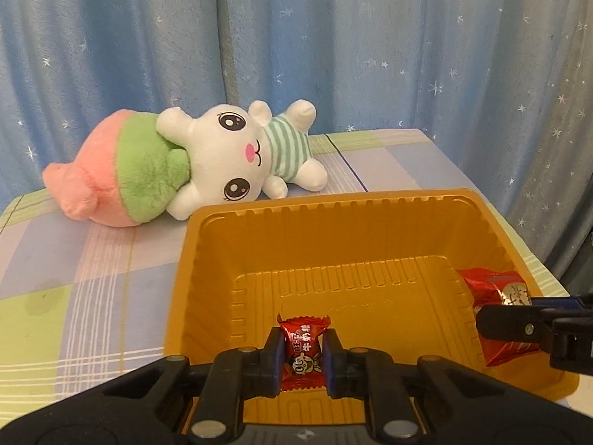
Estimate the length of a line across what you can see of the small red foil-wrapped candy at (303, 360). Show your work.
Real span ≈ 3.4 cm
Edges: (303, 316), (303, 388)
Span in pixels = 388 − 316 = 72 px
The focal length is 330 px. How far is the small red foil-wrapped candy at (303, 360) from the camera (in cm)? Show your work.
Distance from the camera = focal length × real span / span in pixels = 330 × 3.4 / 72 = 15.6 cm
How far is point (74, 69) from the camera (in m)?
0.39
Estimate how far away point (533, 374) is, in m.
0.19
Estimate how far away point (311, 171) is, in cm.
38.8
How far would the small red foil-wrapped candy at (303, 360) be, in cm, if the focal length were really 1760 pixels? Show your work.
Distance from the camera = focal length × real span / span in pixels = 1760 × 3.4 / 72 = 83.1 cm
